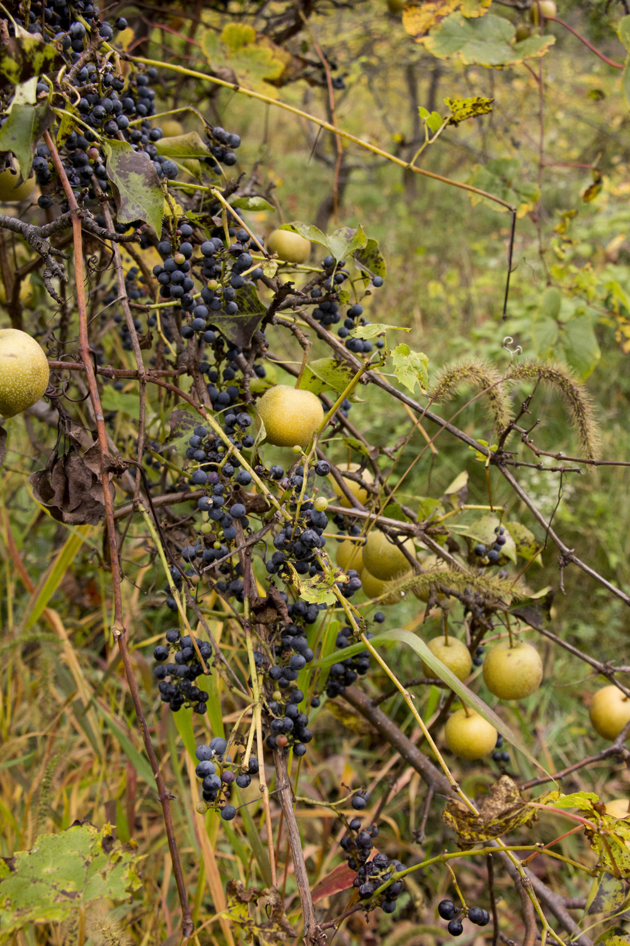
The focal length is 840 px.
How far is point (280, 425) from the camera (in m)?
0.653
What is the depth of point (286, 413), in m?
0.653
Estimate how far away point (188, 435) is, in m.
0.662
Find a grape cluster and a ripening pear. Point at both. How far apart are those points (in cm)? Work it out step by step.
Grape cluster: pixel (371, 866), depth: about 62.0 cm
Ripening pear: pixel (290, 415), depth: about 65.4 cm
Gap across the image: about 34.1 cm
Depth gap = 65.4 - 62.0 = 3.4 cm
Distance = sqrt(gap across the image^2 + depth gap^2) = sqrt(34.1^2 + 3.4^2) = 34.3 cm
